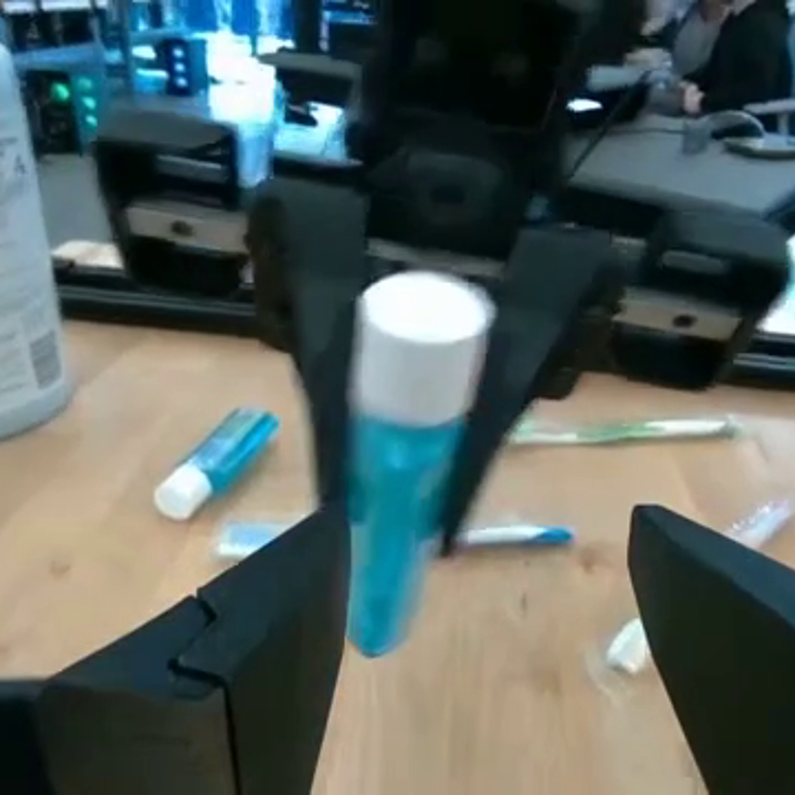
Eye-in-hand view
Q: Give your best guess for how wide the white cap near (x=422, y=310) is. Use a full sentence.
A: To fit around the white cap near (x=422, y=310), the fingers should spread 2.3 centimetres.
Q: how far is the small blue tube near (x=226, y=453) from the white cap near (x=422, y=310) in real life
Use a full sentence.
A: The vector from the white cap near (x=422, y=310) to the small blue tube near (x=226, y=453) has a length of 29.5 centimetres.
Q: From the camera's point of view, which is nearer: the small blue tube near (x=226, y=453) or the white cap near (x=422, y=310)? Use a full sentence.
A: Of the small blue tube near (x=226, y=453) and the white cap near (x=422, y=310), the shallower in depth is the white cap.
